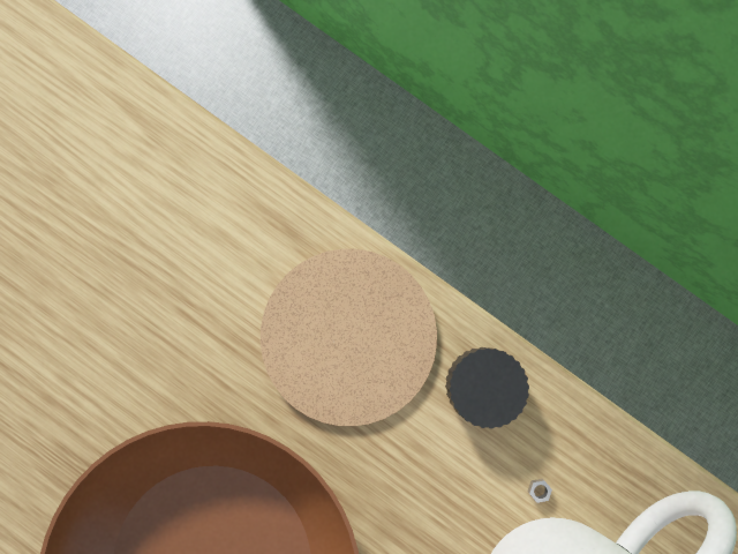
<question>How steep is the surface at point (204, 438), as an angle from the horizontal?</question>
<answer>49 deg</answer>
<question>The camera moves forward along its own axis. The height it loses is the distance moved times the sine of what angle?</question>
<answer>86 deg</answer>
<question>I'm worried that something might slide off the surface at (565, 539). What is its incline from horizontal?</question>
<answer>88 deg</answer>
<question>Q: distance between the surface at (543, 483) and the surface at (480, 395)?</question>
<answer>2 inches</answer>
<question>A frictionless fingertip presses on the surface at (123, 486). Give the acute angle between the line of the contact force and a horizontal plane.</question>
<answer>49 deg</answer>
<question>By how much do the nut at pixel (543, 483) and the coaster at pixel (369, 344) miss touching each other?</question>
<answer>3 inches</answer>
